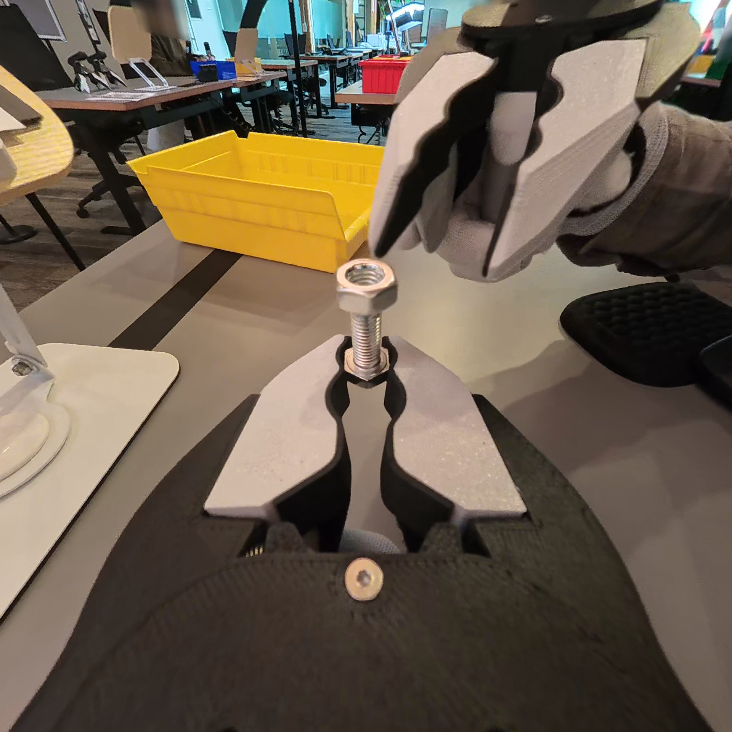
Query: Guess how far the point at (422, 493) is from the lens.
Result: Approximately 6.6 cm.
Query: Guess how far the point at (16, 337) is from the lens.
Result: Approximately 23.9 cm.
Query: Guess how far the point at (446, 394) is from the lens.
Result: Approximately 9.4 cm.
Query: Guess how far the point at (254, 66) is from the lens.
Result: Approximately 284.9 cm.
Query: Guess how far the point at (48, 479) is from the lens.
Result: Approximately 21.2 cm.
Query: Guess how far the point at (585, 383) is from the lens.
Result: Approximately 28.0 cm.
